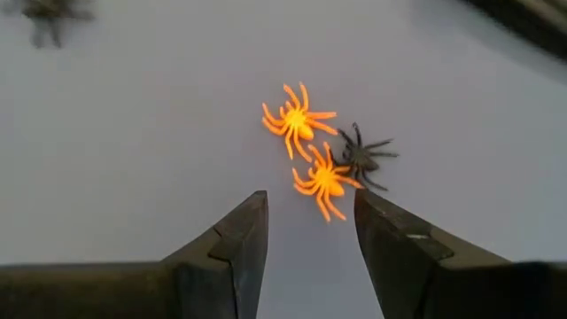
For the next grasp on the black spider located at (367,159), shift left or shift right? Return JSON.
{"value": "right"}
